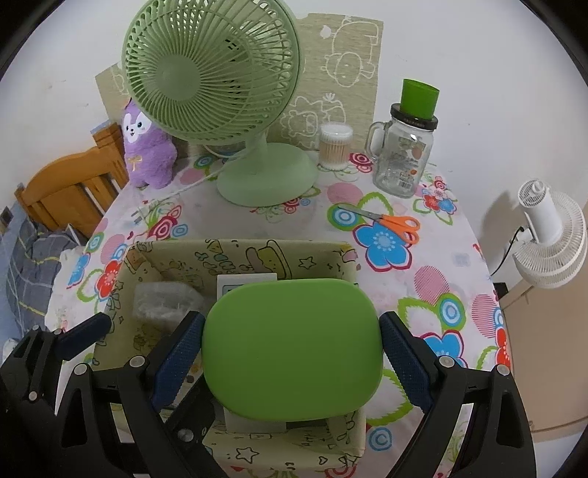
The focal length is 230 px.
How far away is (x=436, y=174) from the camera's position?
38.1cm

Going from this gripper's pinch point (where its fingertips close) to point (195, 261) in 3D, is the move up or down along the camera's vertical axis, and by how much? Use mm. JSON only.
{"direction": "up", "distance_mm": 28}

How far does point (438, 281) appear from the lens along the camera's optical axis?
0.805ft

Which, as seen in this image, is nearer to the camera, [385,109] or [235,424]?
[235,424]

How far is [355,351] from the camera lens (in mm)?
100

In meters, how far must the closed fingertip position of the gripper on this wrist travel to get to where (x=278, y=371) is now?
0.04

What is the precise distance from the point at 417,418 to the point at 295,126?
494mm

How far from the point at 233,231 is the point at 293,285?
21.4cm

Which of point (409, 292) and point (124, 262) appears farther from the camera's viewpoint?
point (409, 292)

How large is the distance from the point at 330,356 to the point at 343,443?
63 mm

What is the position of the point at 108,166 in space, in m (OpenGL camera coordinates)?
(-0.473, 0.220, -0.407)

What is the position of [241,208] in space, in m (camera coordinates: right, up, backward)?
(-0.077, 0.066, -0.333)

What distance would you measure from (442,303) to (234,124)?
12.33 inches

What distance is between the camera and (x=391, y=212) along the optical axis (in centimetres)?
31.7

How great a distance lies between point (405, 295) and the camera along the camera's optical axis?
238 millimetres

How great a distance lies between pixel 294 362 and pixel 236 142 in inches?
9.79

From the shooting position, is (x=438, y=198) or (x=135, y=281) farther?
(x=438, y=198)

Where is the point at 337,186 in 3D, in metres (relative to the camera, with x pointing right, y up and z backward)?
(0.074, 0.107, -0.355)

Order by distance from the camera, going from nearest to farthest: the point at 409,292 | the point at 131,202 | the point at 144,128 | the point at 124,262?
the point at 124,262, the point at 409,292, the point at 144,128, the point at 131,202

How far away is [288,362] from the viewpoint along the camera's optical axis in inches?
3.86

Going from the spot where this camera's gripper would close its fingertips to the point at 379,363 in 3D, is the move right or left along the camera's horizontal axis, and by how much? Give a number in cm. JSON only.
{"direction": "right", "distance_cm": 4.2}

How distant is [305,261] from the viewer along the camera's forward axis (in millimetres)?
176

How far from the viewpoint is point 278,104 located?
190 mm

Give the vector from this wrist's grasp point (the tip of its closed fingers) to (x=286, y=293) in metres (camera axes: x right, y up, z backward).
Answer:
(-0.004, 0.016, 0.017)

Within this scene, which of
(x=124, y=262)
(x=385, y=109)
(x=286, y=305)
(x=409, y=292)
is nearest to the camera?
(x=286, y=305)

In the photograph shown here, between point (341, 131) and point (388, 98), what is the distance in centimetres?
13.3

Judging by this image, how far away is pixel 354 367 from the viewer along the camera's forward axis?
0.10 meters
